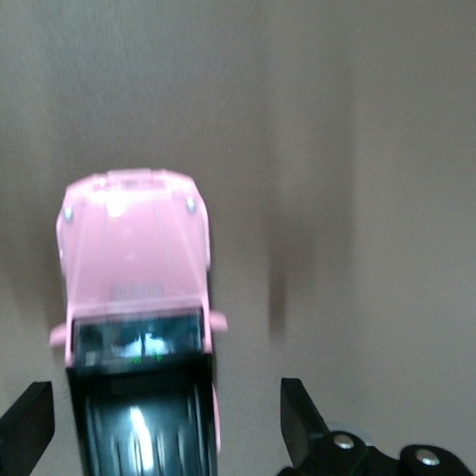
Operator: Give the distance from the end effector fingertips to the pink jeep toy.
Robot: 4.4 centimetres
